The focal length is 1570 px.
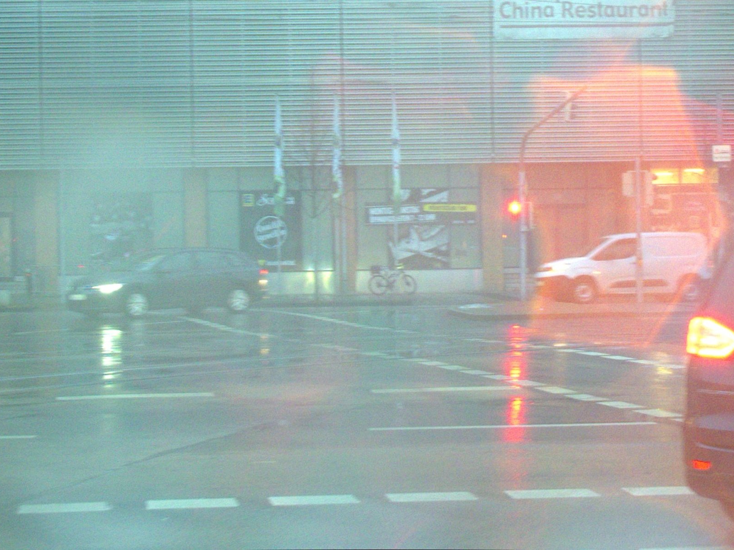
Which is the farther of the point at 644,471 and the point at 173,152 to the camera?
the point at 173,152

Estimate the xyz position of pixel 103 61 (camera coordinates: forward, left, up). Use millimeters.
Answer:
(56116, 9391, 7586)

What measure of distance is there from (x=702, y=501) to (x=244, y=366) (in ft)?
165

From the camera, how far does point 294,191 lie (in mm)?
54323

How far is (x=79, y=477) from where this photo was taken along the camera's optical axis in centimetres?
980

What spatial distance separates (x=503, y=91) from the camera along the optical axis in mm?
56338

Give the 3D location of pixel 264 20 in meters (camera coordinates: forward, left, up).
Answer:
(56.15, 3.64, 9.04)

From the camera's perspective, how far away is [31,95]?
55973mm

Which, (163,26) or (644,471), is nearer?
(644,471)

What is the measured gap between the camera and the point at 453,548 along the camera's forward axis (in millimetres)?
7653

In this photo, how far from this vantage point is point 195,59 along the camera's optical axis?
56.0 m

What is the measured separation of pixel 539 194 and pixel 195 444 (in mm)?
37942

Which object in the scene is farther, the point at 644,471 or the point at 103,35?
the point at 103,35

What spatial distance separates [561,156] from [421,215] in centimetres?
543

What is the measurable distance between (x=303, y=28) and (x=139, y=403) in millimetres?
42932

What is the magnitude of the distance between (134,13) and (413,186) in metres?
11.8

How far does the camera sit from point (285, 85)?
185 feet

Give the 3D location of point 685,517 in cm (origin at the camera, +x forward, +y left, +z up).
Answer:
(687, -139, -105)

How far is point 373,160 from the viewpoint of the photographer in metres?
56.3

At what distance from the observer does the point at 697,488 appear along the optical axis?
22.8 feet

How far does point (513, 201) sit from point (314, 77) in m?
8.42
